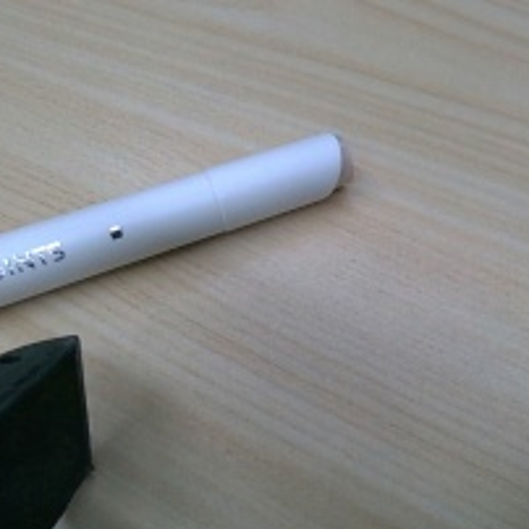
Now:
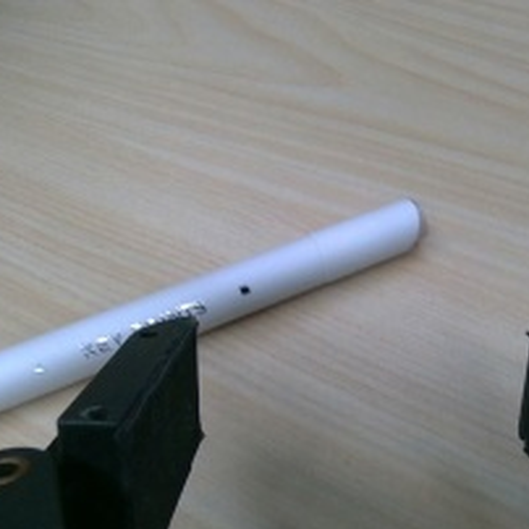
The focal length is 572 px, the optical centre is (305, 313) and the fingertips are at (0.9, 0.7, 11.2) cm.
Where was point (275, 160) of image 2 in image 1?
[185, 89]
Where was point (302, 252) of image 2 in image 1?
[192, 191]
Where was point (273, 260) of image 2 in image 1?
[155, 199]
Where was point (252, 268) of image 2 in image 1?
[128, 207]
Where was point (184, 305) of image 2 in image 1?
[38, 249]
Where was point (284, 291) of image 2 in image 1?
[169, 240]
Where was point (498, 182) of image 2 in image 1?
[448, 123]
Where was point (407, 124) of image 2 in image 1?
[346, 55]
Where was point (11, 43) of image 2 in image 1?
out of view
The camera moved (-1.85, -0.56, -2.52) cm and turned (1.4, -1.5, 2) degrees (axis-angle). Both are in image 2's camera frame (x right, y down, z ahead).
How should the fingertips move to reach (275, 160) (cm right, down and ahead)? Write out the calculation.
Match in image 1: (185, 89)
Lens distortion: small
Without the rotation = (185, 89) rotated by (-1.4, 1.5, -2) degrees = (194, 110)
Parallax in x = 194 - 275 = -81 px
Pixels from centre = 194 - 305 = -111 px
Depth = (focal length × move right - pixels from centre × move ahead) / parallax = (572 × (-1.85) - (-111) × (-2.52)) / (-81) = (-1058.2 - 279.72) / (-81) = -1337.92 / (-81) = 16.5 cm
Right of the camera = (x - centre x) × depth / focal length = (275 - 305) × 16.5 / 572 = -0.9 cm
Down from the camera = (y - centre y) × depth / focal length = (160 - 313) × 16.5 / 572 = -4.4 cm
From the fingertips = (right, down, depth) - fingertips = (-0.9, -4.4, 16.5) - (0.9, 0.7, 11.2) = (-1.8, -5.1, 5.3) cm
Would the fingertips close on that exact spot? no
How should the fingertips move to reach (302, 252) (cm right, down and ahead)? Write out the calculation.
Match in image 1: (192, 191)
Lens distortion: small
Without the rotation = (192, 191) rotated by (-1.4, 1.5, -2) degrees = (204, 210)
Parallax in x = 204 - 302 = -98 px
Pixels from centre = 204 - 305 = -101 px
Depth = (focal length × move right - pixels from centre × move ahead) / parallax = (572 × (-1.85) - (-101) × (-2.52)) / (-98) = (-1058.2 - 254.52) / (-98) = -1312.72 / (-98) = 13.4 cm
Right of the camera = (x - centre x) × depth / focal length = (302 - 305) × 13.4 / 572 = -0.1 cm
Down from the camera = (y - centre y) × depth / focal length = (252 - 313) × 13.4 / 572 = -1.4 cm
From the fingertips = (right, down, depth) - fingertips = (-0.1, -1.4, 13.4) - (0.9, 0.7, 11.2) = (-1.0, -2.1, 2.2) cm
Would the fingertips close on that exact spot? no
